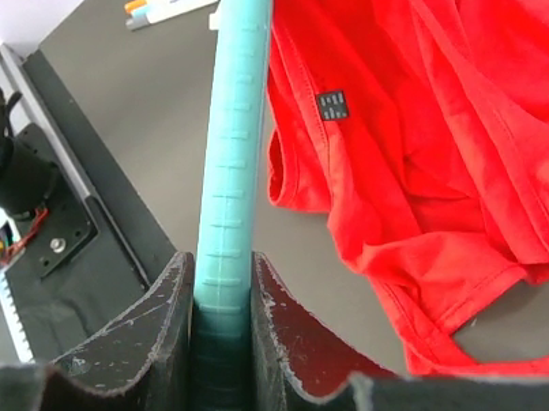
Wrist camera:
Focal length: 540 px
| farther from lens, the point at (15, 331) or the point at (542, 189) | the point at (15, 331) |
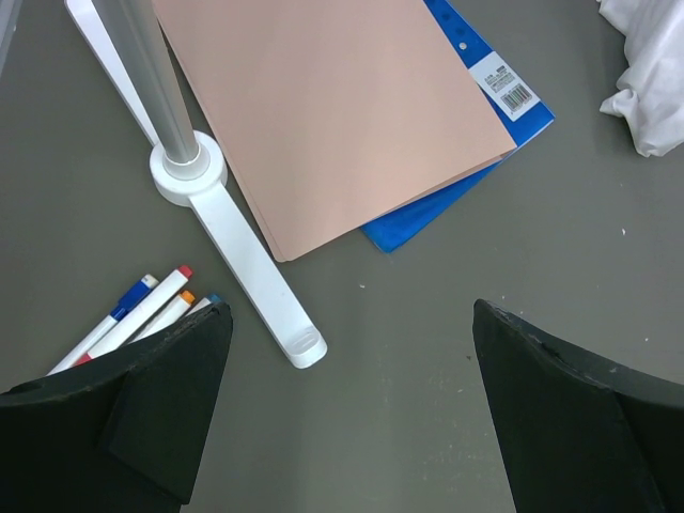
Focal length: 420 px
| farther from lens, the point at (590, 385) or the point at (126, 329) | the point at (126, 329) |
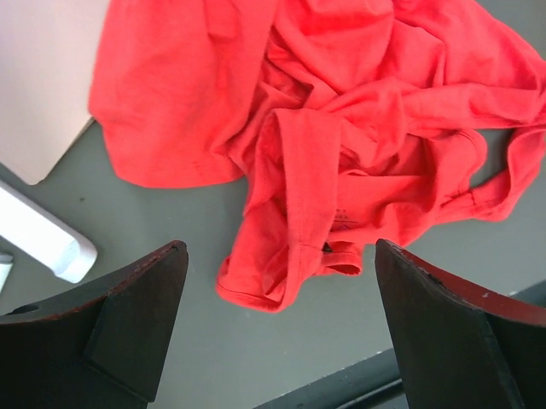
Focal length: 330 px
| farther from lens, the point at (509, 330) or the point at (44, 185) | the point at (44, 185) |
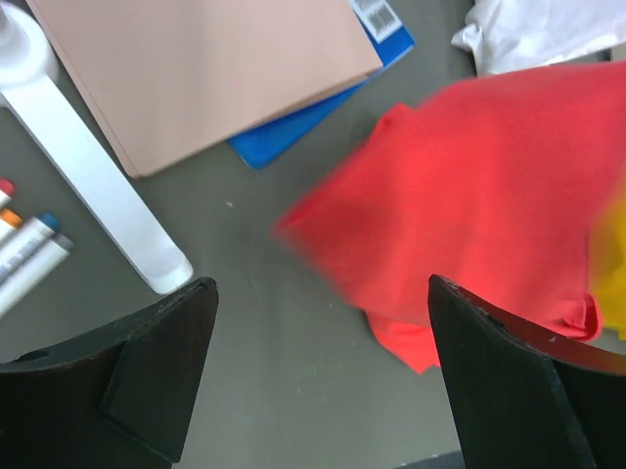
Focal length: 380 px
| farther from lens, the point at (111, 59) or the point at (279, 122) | the point at (279, 122) |
